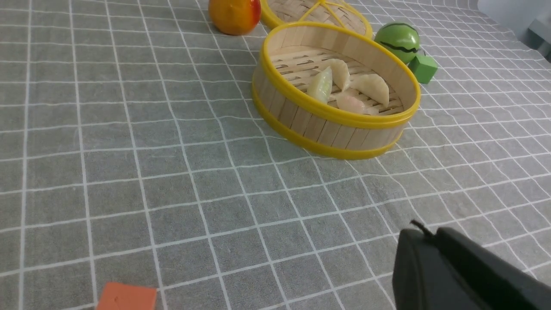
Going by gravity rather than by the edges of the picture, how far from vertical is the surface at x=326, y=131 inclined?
7°
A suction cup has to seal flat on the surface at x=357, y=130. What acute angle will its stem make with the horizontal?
1°
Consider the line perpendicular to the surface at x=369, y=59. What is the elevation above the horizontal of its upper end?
16°
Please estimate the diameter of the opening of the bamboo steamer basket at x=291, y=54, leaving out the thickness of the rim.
20.8cm
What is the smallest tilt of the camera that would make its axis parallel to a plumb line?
49°
